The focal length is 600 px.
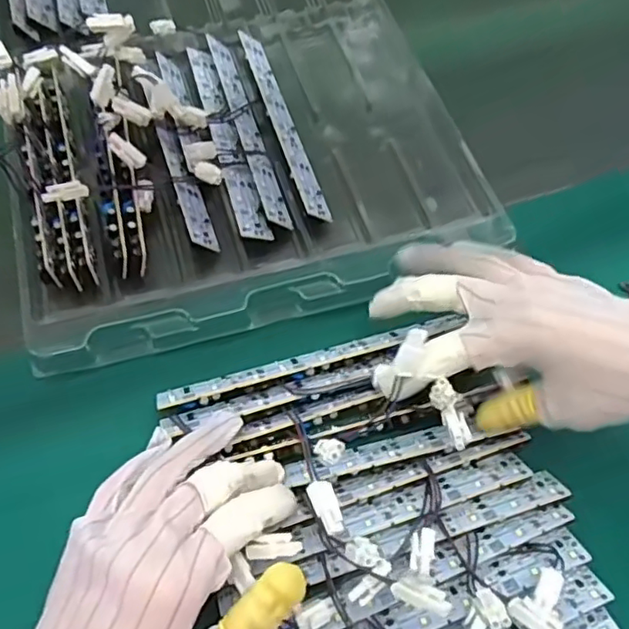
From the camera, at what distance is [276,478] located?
0.31 m

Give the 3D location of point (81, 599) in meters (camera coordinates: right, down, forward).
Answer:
(-0.094, 0.115, 0.242)

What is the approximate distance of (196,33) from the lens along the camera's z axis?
0.49 m

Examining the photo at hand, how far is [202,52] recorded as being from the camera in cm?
47.9

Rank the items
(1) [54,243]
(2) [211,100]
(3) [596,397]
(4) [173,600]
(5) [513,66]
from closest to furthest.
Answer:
(4) [173,600], (3) [596,397], (1) [54,243], (2) [211,100], (5) [513,66]

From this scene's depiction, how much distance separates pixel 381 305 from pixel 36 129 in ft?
0.87

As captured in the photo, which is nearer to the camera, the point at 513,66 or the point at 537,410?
the point at 537,410

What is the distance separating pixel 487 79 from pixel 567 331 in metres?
0.79

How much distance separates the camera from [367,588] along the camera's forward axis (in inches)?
11.12

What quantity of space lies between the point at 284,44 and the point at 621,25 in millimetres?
567

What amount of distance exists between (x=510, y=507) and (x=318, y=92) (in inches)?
13.35

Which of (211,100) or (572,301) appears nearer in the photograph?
(572,301)

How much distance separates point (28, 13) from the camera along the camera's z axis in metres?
0.48

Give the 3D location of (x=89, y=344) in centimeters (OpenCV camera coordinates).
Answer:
(-13.1, 1.7, 35.1)

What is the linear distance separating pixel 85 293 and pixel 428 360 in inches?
8.88

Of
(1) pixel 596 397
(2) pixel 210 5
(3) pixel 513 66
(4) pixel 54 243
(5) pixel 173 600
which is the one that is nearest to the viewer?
(5) pixel 173 600

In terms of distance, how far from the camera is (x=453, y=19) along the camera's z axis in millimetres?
914

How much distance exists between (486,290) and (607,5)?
0.72 metres

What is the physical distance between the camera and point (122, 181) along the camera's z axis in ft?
1.31

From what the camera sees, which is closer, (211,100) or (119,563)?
(119,563)

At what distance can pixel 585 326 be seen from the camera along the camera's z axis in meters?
0.27

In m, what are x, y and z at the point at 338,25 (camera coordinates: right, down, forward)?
(0.021, -0.245, 0.510)

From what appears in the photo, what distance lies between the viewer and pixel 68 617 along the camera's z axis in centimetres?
24.1
